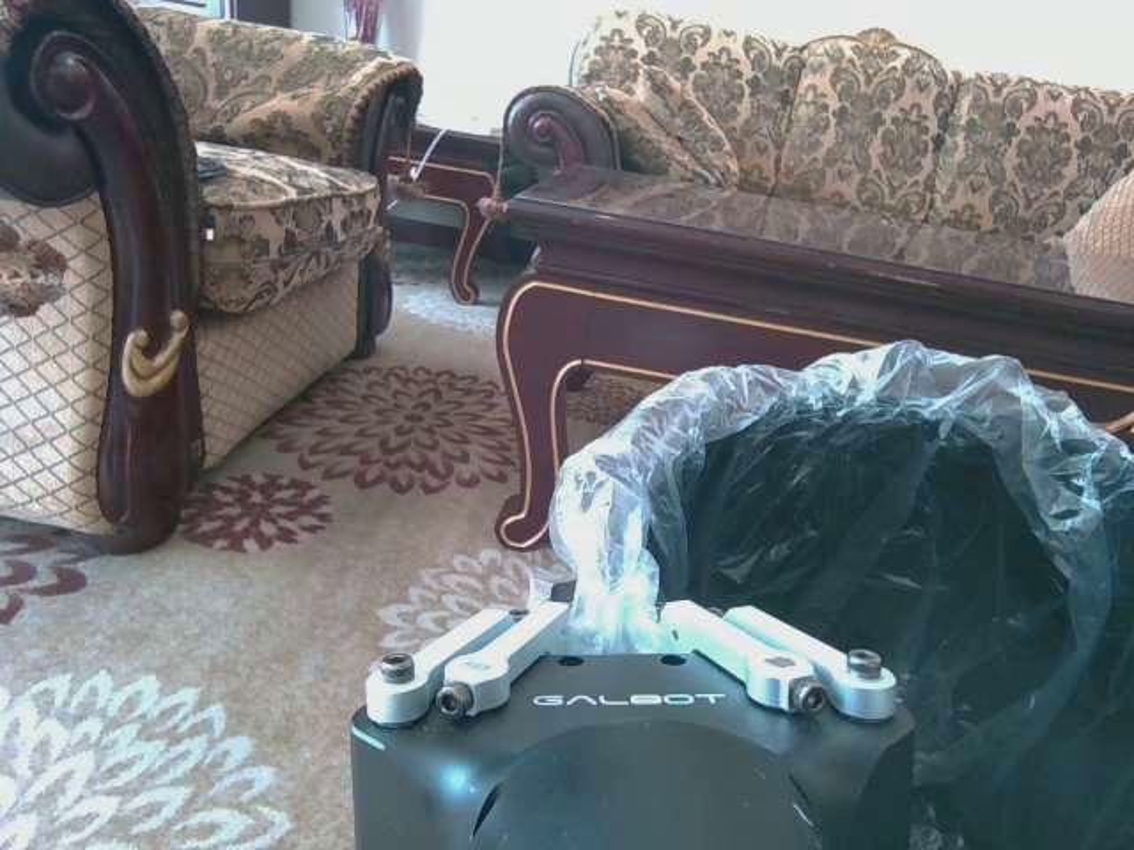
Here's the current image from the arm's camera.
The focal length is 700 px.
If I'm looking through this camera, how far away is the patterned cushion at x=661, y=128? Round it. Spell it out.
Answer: one hundred ninety-one centimetres
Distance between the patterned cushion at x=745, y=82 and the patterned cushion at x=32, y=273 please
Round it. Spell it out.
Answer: two hundred twenty-three centimetres
